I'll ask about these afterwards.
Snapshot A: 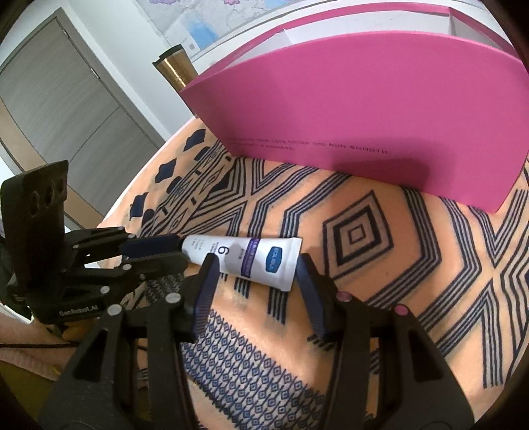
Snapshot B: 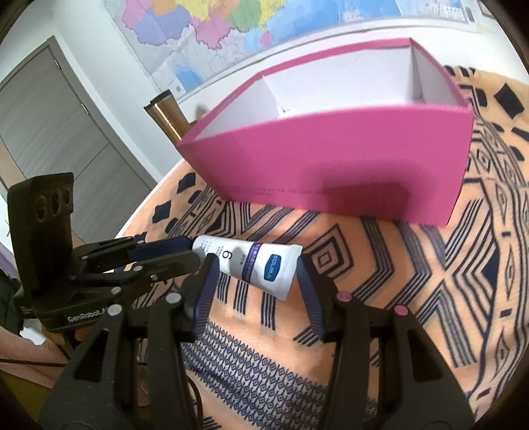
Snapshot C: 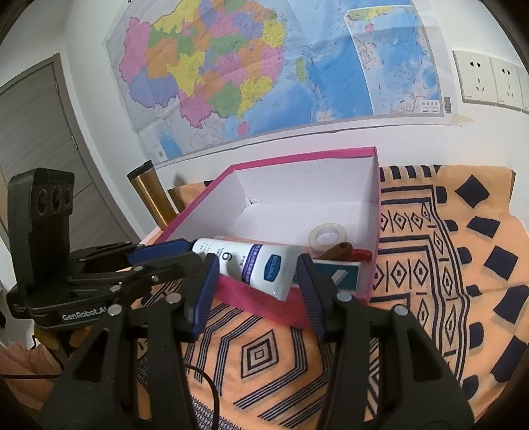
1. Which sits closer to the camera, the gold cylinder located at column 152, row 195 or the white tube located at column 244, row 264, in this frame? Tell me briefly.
It's the white tube.
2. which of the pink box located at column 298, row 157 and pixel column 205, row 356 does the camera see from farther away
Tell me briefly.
Farther: the pink box located at column 298, row 157
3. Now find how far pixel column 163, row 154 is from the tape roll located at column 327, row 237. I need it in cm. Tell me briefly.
Around 60.3 centimetres.
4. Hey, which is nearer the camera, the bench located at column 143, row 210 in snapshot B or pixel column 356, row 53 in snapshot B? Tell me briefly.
Should be pixel column 356, row 53 in snapshot B.
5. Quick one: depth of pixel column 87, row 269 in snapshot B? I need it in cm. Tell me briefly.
About 12.7 centimetres.
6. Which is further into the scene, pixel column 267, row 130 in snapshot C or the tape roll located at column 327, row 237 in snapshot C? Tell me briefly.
pixel column 267, row 130 in snapshot C
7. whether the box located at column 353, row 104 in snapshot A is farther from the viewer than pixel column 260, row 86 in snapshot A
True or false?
false
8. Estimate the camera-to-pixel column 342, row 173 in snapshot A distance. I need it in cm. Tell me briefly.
15.3 centimetres.
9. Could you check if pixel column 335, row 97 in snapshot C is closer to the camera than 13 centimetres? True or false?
false
